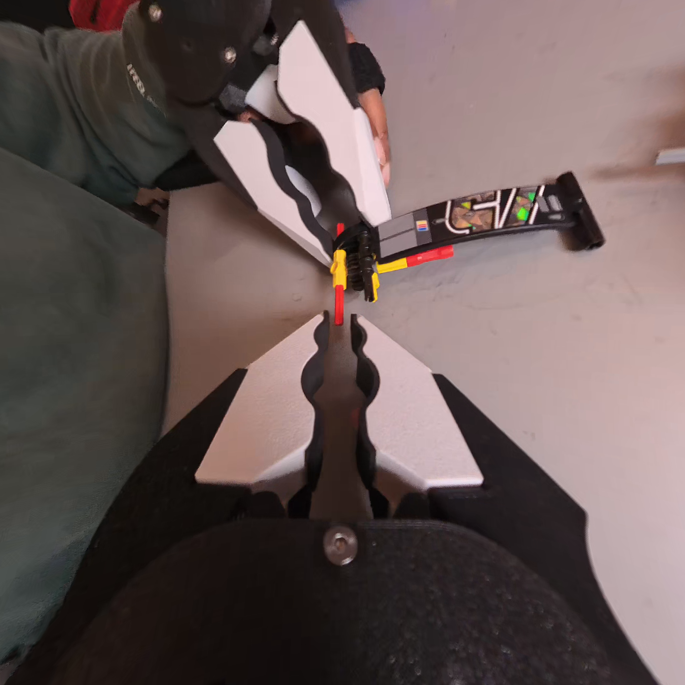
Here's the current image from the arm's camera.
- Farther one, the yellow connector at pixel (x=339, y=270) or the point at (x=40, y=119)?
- the point at (x=40, y=119)
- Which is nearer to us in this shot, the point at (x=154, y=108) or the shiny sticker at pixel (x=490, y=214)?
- the shiny sticker at pixel (x=490, y=214)
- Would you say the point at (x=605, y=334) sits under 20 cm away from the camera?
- yes
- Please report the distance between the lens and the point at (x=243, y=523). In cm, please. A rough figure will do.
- 5 cm
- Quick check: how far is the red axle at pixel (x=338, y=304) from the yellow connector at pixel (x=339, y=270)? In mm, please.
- 20 mm
